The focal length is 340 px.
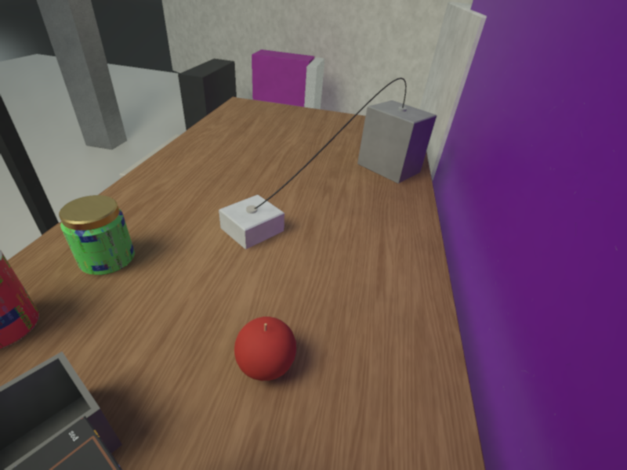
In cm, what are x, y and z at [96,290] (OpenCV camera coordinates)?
(-30.7, 7.8, 48.7)

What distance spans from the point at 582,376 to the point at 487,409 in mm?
195

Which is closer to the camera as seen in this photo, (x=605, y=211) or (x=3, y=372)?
(x=605, y=211)

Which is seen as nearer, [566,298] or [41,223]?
[566,298]

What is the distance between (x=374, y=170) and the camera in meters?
0.847

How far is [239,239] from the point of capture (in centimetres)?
58.2

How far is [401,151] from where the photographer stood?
771mm

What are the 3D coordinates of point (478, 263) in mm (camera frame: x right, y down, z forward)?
(281, 49, 585)

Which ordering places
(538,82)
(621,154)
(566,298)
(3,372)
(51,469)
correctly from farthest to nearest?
(538,82) → (3,372) → (566,298) → (621,154) → (51,469)

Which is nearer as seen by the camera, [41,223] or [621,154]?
[621,154]

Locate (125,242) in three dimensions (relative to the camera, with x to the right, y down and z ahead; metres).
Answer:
(-0.279, 0.011, 0.510)

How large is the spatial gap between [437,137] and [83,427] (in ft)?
3.556

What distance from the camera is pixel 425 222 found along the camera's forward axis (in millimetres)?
690

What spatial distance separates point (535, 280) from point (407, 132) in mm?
440

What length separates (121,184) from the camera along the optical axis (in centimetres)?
71.3

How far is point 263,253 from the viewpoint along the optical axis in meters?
0.578

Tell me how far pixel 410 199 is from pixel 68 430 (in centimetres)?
69.3

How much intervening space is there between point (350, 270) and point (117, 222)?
355 mm

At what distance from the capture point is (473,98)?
78.6 centimetres

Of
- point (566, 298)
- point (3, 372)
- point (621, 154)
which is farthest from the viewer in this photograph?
point (3, 372)

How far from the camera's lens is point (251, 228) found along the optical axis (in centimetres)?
56.3

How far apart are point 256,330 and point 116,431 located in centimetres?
16.7

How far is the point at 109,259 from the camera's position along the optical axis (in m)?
0.495
